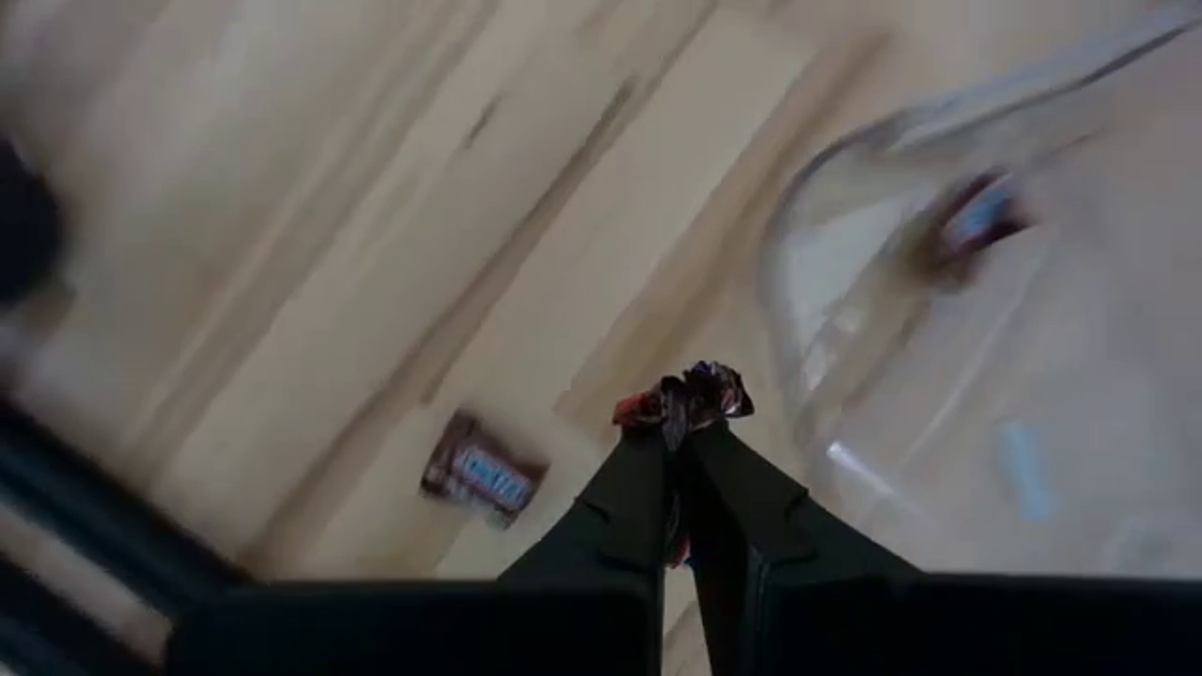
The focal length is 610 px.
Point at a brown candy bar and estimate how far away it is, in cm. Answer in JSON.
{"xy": [477, 468], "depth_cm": 23.0}
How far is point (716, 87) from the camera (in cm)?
24.3
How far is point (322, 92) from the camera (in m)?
0.246
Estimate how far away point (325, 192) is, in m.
0.247
